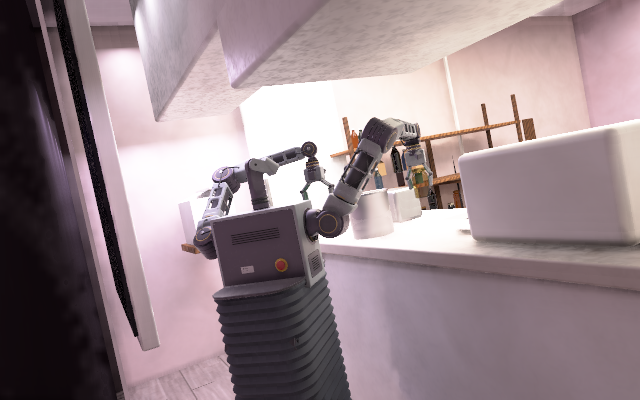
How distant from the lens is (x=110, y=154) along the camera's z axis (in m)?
1.776

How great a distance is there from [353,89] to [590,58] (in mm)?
3611

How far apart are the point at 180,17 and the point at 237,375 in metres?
1.499

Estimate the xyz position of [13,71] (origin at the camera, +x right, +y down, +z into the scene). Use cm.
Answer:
(-66.1, -27.7, 97.9)

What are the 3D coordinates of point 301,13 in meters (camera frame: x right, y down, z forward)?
(-0.043, -0.432, 1.051)

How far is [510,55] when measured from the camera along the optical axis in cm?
546.0

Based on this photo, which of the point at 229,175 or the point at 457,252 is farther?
the point at 229,175

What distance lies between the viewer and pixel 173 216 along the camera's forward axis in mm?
3613

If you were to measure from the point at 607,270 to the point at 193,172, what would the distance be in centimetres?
315.6

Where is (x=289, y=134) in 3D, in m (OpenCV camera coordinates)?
(-0.261, -0.560, 3.884)

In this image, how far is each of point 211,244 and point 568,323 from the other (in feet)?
3.990

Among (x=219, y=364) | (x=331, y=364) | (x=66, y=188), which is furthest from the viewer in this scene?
(x=219, y=364)

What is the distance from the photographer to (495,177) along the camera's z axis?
4.860 feet

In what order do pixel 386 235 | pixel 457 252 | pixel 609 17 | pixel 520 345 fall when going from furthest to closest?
pixel 609 17
pixel 386 235
pixel 457 252
pixel 520 345

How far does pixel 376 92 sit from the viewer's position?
4.554 meters

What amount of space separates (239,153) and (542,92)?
402.8cm

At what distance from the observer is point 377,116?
4545 millimetres

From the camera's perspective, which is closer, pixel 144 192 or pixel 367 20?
pixel 367 20

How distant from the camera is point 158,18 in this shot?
93.44 inches

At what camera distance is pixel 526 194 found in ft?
4.562

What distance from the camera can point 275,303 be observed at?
145.3 cm

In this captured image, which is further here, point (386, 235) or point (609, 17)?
point (609, 17)

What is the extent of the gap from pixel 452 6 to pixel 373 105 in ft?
11.145
